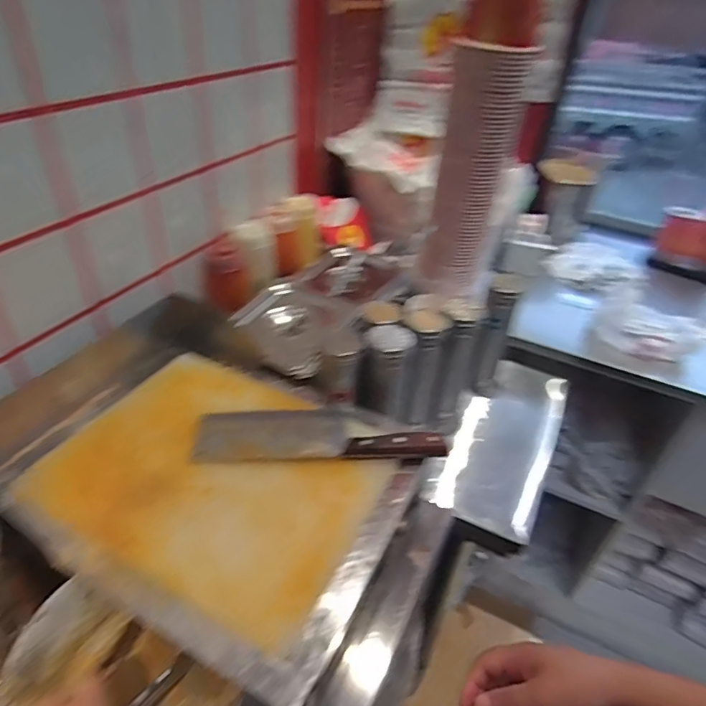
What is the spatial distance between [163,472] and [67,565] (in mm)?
124

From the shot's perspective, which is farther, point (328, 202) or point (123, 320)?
point (328, 202)

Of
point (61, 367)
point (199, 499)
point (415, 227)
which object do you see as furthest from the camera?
point (415, 227)

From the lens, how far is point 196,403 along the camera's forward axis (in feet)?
2.133

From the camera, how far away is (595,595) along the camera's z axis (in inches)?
52.86

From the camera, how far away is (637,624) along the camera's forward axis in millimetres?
1271

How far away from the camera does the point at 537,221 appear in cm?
111.4

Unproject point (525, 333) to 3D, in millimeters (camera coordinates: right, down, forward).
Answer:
(422, -48, 1233)

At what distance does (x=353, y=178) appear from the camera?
106.1 centimetres

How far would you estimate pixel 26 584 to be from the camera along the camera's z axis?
1.615 feet

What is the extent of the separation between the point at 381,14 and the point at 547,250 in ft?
2.031

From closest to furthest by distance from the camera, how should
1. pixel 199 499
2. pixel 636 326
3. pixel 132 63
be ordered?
pixel 199 499 < pixel 132 63 < pixel 636 326

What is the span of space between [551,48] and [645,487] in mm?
902

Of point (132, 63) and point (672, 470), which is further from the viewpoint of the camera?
point (672, 470)

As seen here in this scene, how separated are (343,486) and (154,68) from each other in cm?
56.0

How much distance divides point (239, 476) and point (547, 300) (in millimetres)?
806

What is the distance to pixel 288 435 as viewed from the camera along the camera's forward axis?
0.607 meters

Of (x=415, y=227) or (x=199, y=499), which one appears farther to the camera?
(x=415, y=227)

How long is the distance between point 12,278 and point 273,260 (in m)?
0.418

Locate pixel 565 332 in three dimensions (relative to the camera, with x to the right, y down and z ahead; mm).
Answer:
(469, -45, 1117)

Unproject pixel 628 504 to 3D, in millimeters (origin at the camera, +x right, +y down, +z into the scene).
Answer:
(583, 319, 1066)

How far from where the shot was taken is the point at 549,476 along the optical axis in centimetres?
112.2

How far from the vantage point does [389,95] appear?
1112mm
